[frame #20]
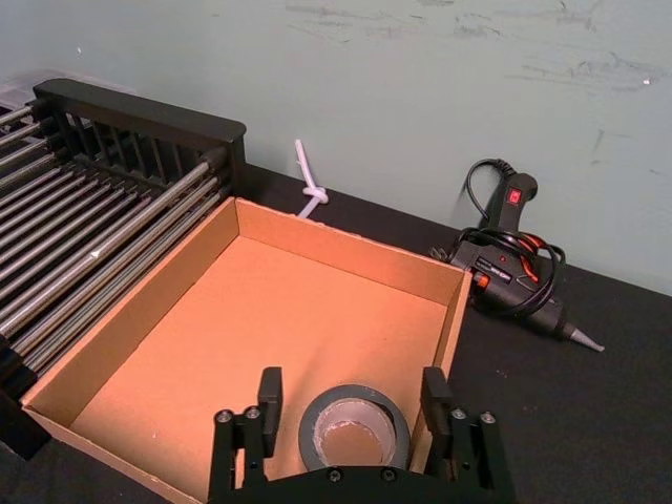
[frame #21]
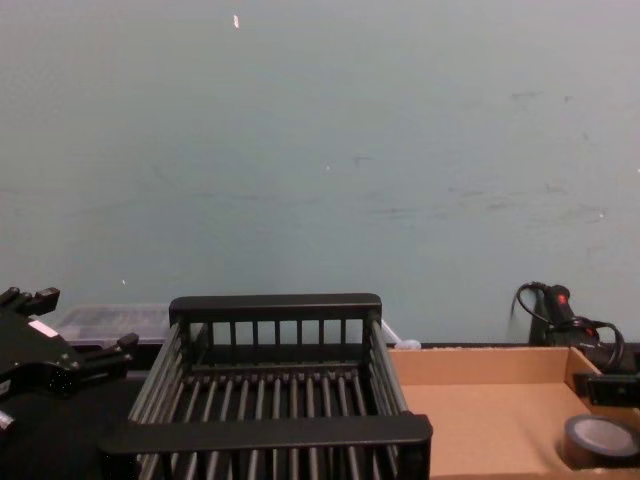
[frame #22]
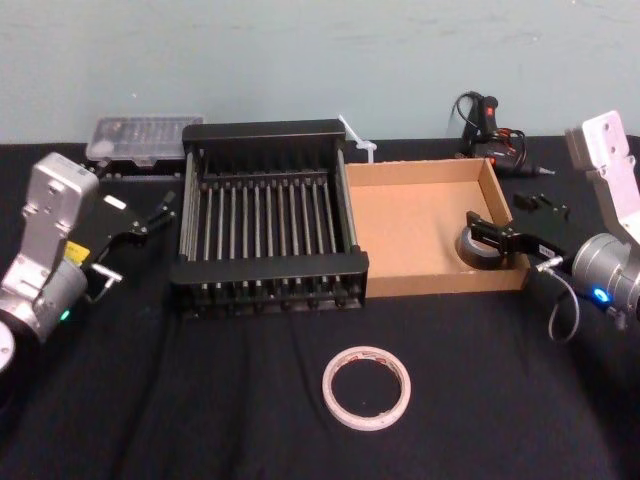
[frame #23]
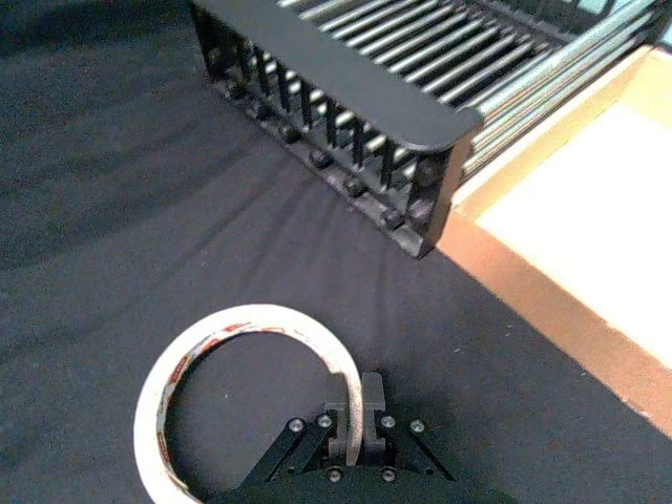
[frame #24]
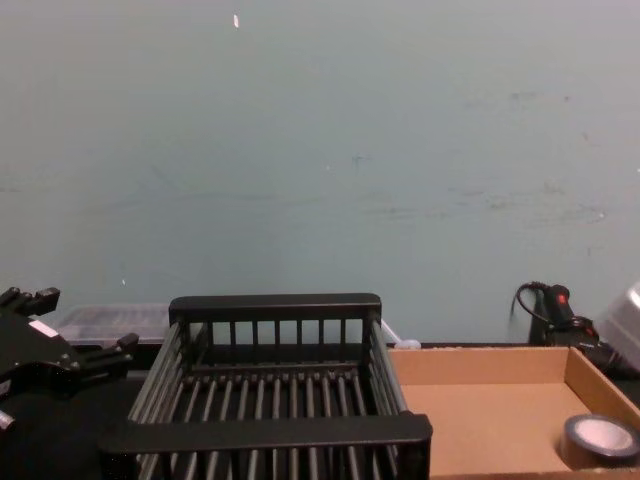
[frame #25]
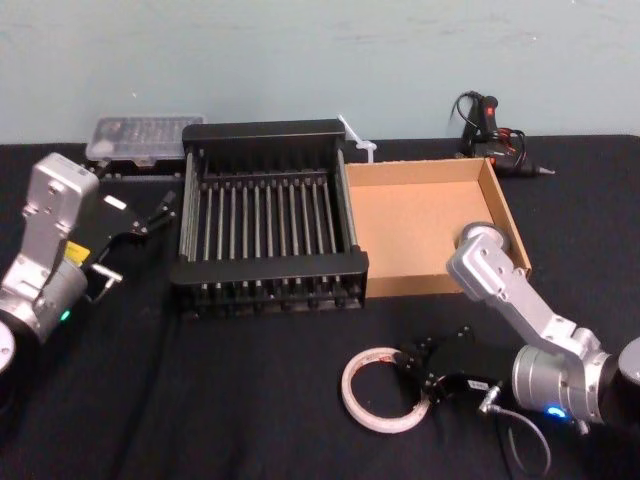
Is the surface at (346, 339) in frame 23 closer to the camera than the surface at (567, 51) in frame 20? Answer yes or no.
yes
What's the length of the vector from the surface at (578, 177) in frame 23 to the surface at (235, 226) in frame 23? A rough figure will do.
~214 millimetres
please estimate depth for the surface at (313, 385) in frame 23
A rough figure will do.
~190 millimetres
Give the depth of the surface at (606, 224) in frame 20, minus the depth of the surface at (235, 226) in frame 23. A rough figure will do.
95 millimetres
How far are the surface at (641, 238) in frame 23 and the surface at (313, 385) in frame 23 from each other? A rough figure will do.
~200 millimetres
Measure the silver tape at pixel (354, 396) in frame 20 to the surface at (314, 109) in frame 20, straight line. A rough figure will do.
~268 millimetres
